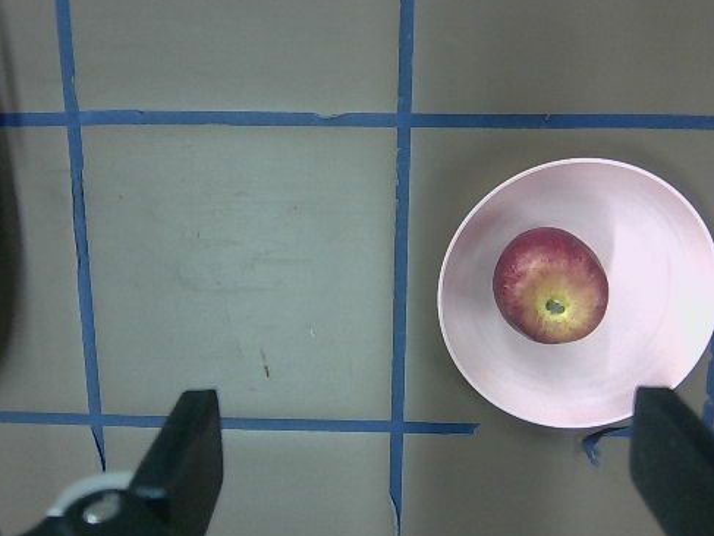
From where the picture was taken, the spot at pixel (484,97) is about 47.5 cm away.
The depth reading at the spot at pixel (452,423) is 53.9 cm.
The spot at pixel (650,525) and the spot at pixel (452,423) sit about 18.2 cm from each other.
